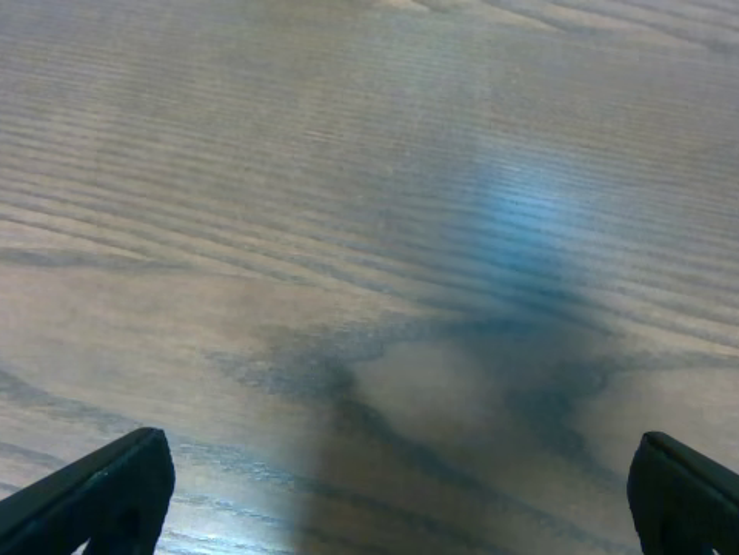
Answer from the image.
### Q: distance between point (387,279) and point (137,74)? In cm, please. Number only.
17.5

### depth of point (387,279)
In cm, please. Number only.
21.5

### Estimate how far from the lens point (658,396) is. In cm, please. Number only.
19.1

